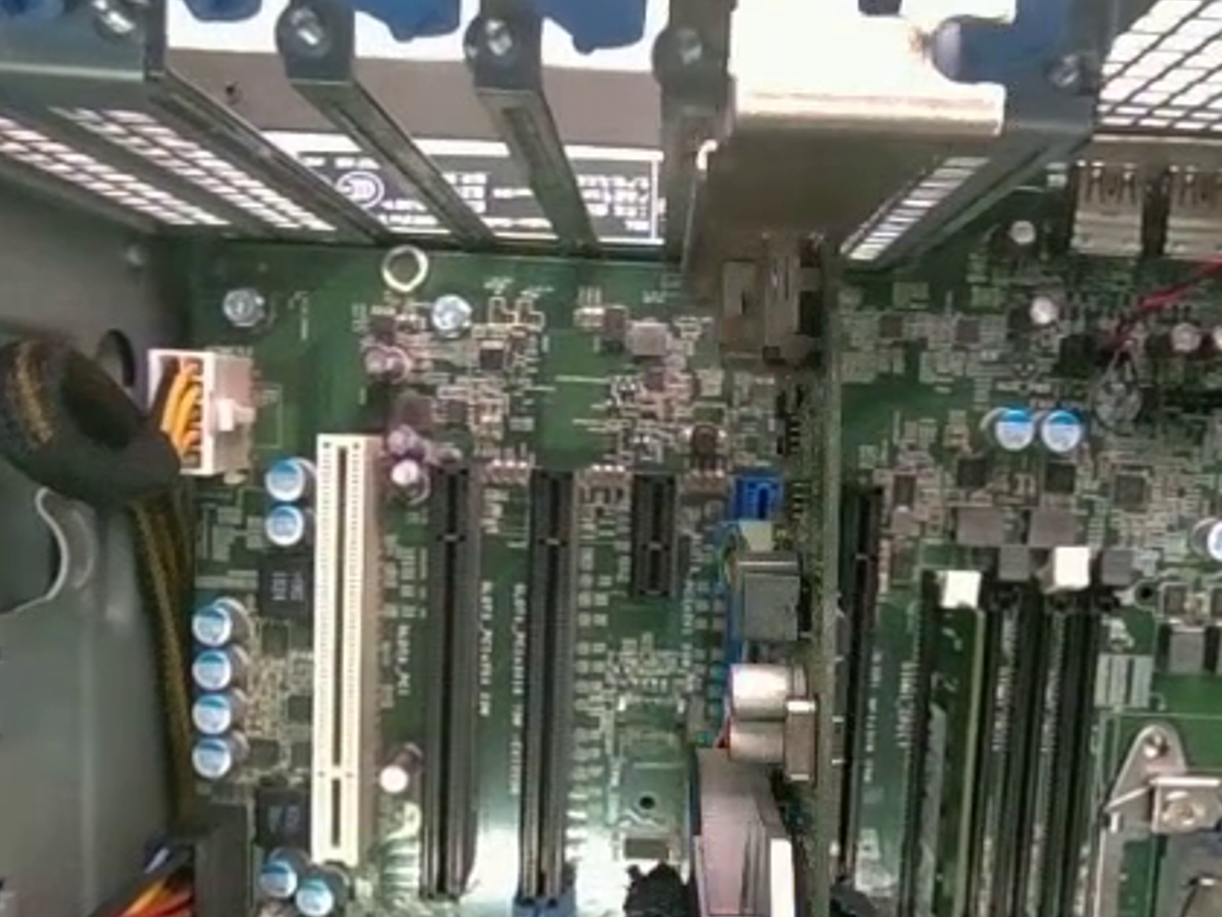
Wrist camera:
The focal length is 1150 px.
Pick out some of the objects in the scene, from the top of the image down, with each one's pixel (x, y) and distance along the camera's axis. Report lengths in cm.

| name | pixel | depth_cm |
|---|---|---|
| blue capacitor | [1060, 432] | 22.7 |
| blue capacitor | [1013, 432] | 22.6 |
| blue capacitor | [289, 478] | 22.8 |
| black PCIe slot | [653, 496] | 22.8 |
| black memory slot | [862, 505] | 22.9 |
| black PCIe slot | [455, 551] | 23.0 |
| white PCI slot | [347, 566] | 22.4 |
| black memory slot | [551, 598] | 23.6 |

